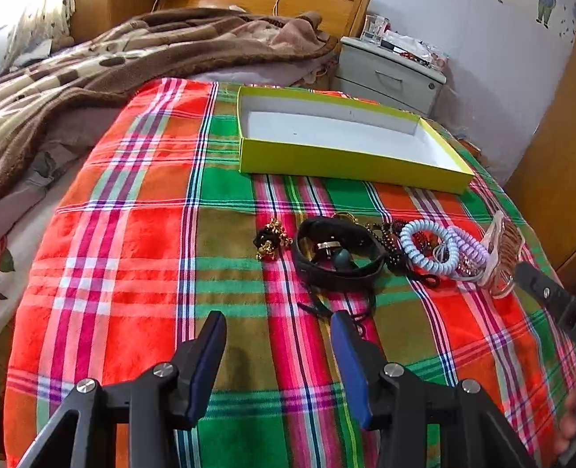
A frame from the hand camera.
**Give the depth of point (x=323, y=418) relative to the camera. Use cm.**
about 11.5 centimetres

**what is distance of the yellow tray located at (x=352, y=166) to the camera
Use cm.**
about 24.2 centimetres

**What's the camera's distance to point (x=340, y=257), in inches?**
about 7.0 inches

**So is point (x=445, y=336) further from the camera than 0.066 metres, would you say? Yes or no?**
yes

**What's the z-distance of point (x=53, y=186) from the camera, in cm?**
about 31.5 centimetres

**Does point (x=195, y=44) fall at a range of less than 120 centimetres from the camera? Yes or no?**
yes

